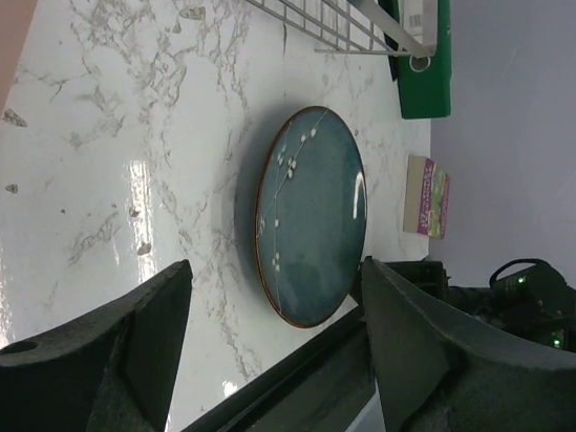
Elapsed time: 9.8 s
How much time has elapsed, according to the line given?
9.8 s
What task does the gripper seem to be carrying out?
It seems to be reaching for or placing the plate near the wire rack.
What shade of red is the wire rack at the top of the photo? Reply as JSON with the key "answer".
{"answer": "The wire rack isn't red; it is a pale grey or whitish colour."}
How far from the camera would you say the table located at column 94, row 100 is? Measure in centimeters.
22.8 cm
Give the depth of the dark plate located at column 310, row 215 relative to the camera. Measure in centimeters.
41.8 cm
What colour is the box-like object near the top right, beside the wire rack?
Green
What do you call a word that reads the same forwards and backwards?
A palindrome
